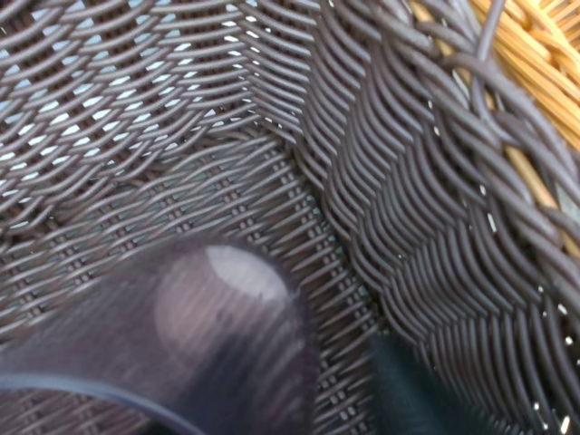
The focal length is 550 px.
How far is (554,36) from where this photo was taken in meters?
0.139

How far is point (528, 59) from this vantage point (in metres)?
0.139

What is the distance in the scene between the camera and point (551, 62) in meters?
0.140

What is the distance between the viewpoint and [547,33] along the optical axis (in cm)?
14.0

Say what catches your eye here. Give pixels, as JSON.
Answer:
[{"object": "translucent mauve cup", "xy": [209, 344]}]

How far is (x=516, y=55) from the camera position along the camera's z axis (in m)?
0.141

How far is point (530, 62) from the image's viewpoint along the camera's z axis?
139mm
